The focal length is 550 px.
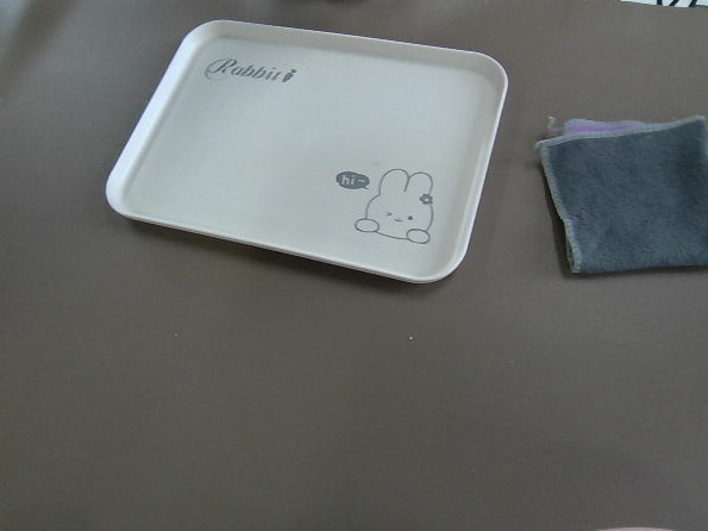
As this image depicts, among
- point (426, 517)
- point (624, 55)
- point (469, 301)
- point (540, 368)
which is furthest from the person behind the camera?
point (624, 55)

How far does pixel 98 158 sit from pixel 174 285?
156 millimetres

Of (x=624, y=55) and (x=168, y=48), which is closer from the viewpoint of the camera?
(x=624, y=55)

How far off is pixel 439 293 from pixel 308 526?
18.2cm

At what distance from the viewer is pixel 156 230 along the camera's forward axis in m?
0.46

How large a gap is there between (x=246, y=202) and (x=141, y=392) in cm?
16.9

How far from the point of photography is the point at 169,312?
425mm

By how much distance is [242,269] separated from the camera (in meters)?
0.43

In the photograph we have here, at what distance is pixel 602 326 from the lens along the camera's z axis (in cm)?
38.2

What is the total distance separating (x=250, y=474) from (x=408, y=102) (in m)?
0.32

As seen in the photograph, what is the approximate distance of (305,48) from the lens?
520mm

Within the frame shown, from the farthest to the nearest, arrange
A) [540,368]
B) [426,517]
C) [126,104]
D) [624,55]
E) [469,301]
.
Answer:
[126,104]
[624,55]
[469,301]
[540,368]
[426,517]

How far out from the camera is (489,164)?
446 mm

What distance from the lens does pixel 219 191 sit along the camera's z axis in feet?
1.53

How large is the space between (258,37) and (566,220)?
1.097 feet

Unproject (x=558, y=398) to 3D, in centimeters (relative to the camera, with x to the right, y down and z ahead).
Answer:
(13.6, 8.8, 36.5)

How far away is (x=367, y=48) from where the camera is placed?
1.664 feet

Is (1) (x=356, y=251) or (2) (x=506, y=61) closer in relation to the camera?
(1) (x=356, y=251)

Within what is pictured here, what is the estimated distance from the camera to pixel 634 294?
388 millimetres

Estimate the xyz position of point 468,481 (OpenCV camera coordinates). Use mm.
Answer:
(73, 138, 350)

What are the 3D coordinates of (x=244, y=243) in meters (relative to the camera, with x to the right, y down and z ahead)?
(-0.087, -0.017, 0.437)

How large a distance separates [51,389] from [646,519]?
0.41 metres

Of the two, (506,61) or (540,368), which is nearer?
(540,368)
